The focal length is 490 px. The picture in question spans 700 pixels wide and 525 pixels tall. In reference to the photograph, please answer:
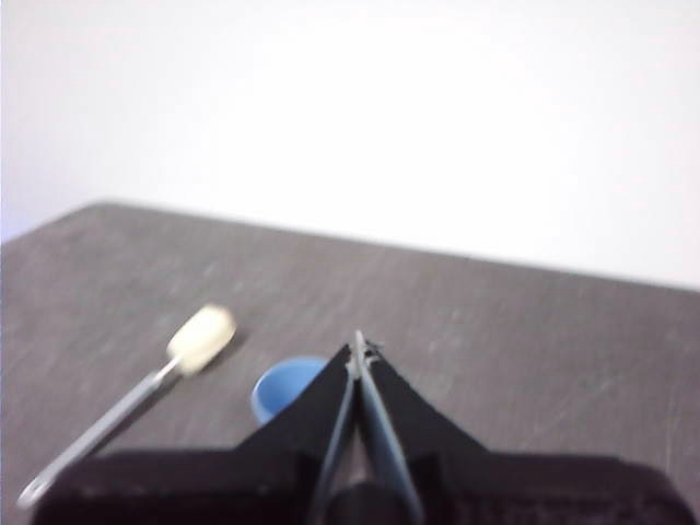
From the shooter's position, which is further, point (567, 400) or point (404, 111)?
point (404, 111)

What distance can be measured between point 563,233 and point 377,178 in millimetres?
316

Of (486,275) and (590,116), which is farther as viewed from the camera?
(486,275)

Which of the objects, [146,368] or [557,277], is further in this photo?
[557,277]

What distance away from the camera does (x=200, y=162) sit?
3.102ft

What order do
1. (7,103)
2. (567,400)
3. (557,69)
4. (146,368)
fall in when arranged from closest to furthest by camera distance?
(567,400) < (146,368) < (557,69) < (7,103)

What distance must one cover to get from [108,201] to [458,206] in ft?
2.440

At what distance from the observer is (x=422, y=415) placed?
93 millimetres

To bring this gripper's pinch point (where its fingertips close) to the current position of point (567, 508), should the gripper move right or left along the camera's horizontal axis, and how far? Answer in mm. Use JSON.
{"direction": "right", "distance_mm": 23}

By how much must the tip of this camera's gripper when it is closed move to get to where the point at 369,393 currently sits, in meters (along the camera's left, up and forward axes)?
(-0.002, -0.002, -0.031)

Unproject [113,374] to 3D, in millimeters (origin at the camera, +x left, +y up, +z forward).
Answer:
(300, -139, 606)

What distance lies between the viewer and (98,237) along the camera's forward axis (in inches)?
36.46

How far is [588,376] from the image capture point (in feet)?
1.963

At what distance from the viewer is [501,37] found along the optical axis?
0.688 metres

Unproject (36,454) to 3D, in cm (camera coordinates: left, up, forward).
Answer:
(32.9, -19.8, 50.3)

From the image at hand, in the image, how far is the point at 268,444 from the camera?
0.265ft

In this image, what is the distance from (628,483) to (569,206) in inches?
30.71

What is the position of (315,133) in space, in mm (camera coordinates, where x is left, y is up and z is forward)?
(74, 218, 845)

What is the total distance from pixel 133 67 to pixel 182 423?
66.4cm

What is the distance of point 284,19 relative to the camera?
770mm

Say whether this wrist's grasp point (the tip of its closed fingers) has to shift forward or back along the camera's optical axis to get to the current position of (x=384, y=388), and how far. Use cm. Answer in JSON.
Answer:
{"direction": "back", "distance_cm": 3.1}

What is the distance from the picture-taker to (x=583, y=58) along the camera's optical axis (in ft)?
2.192

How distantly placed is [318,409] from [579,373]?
0.591m

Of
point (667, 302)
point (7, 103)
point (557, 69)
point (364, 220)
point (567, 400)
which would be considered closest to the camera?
point (567, 400)

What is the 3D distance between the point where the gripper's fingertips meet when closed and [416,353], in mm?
519

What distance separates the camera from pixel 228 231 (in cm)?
95.3

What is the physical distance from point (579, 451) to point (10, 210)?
1.272 meters
